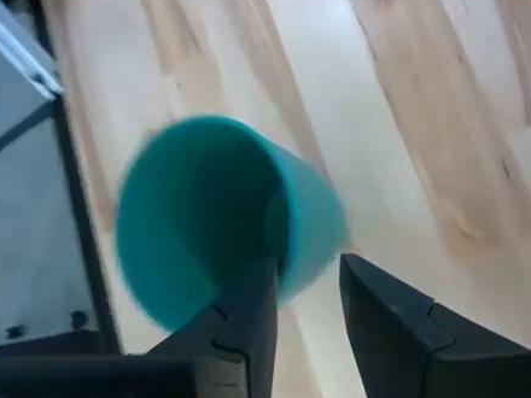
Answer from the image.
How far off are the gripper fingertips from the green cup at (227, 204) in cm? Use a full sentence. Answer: The distance from the fingertips to the green cup at (227, 204) is 10.5 centimetres.
